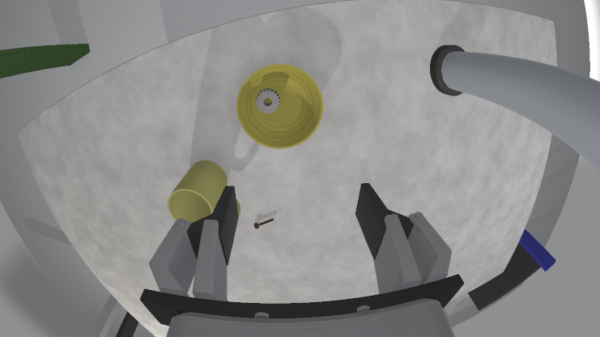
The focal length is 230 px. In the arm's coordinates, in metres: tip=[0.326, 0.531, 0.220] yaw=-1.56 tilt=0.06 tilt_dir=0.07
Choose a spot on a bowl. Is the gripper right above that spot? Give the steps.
Bowl: pixel (291, 113)
Going straight down, the gripper lands at: (287, 115)
Gap right in the image ≈ 0.004 m
Gap up in the image ≈ 0.004 m
Image right, in the arm's axes = (cos(yaw), sin(yaw)) = (cos(-1.56), sin(-1.56)) = (0.011, -1.000)
Image up, in the arm's axes = (-sin(yaw), cos(yaw)) = (1.000, 0.011)
Move = gap right × image right + gap up × image up = 0.004 × (0.011, -1.000) + 0.004 × (1.000, 0.011) = (0.004, -0.004) m
New position = tip + move = (0.326, 0.531) + (0.004, -0.004) = (0.330, 0.527) m
Distance to move = √(0.004² + (-0.004)²) = 0.006 m
Lined up (within 0.02 m)? 0.006 < 0.02, so yes
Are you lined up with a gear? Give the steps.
Gear: pixel (268, 107)
Going straight down, the gripper lands at: (287, 115)
Gap right in the image ≈ -0.028 m
Gap up in the image ≈ 0.018 m
Image right, in the arm's axes = (cos(yaw), sin(yaw)) = (cos(-1.56), sin(-1.56)) = (0.011, -1.000)
Image up, in the arm's axes = (-sin(yaw), cos(yaw)) = (1.000, 0.011)
Move = gap right × image right + gap up × image up = -0.028 × (0.011, -1.000) + 0.018 × (1.000, 0.011) = (0.018, 0.028) m
New position = tip + move = (0.326, 0.531) + (0.018, 0.028) = (0.344, 0.559) m
Distance to move = √(0.018² + 0.028²) = 0.033 m
Lined up (within 0.02 m)? 0.033 ≥ 0.02, so no
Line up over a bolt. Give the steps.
Bolt: pixel (257, 225)
Going straight down, the gripper lands at: (287, 115)
Gap right in the image ≈ -0.056 m
Gap up in the image ≈ -0.205 m
Image right, in the arm's axes = (cos(yaw), sin(yaw)) = (cos(-1.56), sin(-1.56)) = (0.011, -1.000)
Image up, in the arm's axes = (-sin(yaw), cos(yaw)) = (1.000, 0.011)
Move = gap right × image right + gap up × image up = -0.056 × (0.011, -1.000) + (-0.205) × (1.000, 0.011) = (-0.206, 0.054) m
New position = tip + move = (0.326, 0.531) + (-0.206, 0.054) = (0.120, 0.585) m
Distance to move = √((-0.206)² + 0.054²) = 0.213 m
Already lined up (within 0.02 m)? 0.213 ≥ 0.02, so no
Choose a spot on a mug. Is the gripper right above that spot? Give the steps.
Mug: pixel (202, 184)
Going straight down, the gripper lands at: (287, 115)
Gap right in the image ≈ -0.123 m
Gap up in the image ≈ -0.080 m
Image right, in the arm's axes = (cos(yaw), sin(yaw)) = (cos(-1.56), sin(-1.56)) = (0.011, -1.000)
Image up, in the arm's axes = (-sin(yaw), cos(yaw)) = (1.000, 0.011)
Move = gap right × image right + gap up × image up = -0.123 × (0.011, -1.000) + (-0.080) × (1.000, 0.011) = (-0.081, 0.122) m
New position = tip + move = (0.326, 0.531) + (-0.081, 0.122) = (0.245, 0.653) m
Distance to move = √((-0.081)² + 0.122²) = 0.146 m
Lined up (within 0.02 m)? 0.146 ≥ 0.02, so no
